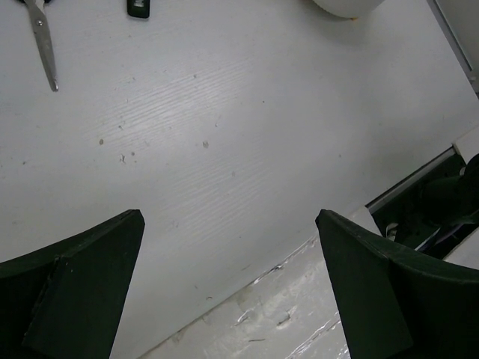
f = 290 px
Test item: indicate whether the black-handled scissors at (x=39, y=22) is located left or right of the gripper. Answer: Left
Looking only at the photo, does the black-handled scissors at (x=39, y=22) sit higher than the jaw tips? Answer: Yes
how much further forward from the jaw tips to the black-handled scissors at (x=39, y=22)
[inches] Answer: Around 9.1 in
